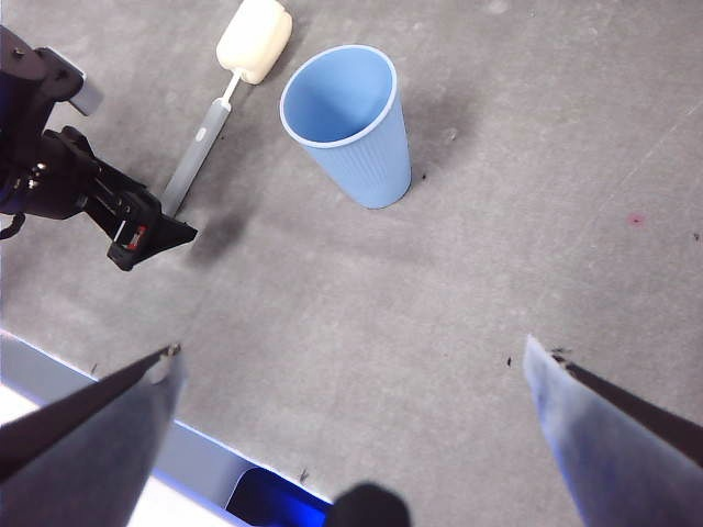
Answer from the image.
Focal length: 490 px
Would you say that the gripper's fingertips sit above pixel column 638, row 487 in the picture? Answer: Yes.
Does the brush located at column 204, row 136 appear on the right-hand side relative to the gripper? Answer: no
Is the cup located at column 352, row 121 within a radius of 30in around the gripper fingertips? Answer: yes
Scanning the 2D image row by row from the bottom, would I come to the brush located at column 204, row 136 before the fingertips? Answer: No.
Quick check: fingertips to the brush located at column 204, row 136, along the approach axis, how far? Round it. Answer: 0.38m in the pointing direction.
